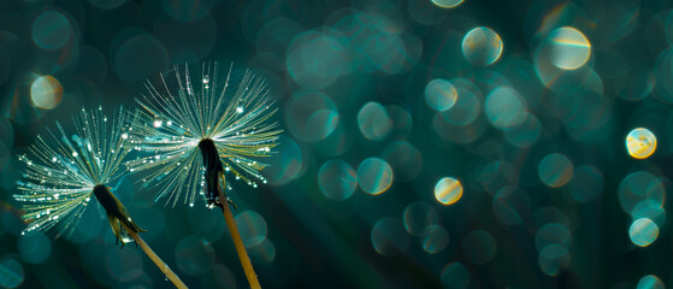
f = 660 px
Query: What's the minimum gripper opening that fits around the dandelion seed head located at (x=201, y=121)?
Result: Approximately 0.037 meters.
Query: What depth does the camera see the dandelion seed head located at (x=201, y=121) at?
Result: About 0.145 meters.
